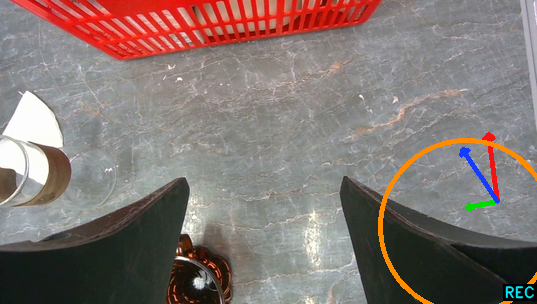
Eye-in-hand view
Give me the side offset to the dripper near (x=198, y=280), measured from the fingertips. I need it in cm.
9.0 to the left

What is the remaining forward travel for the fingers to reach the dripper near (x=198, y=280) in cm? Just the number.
1.7

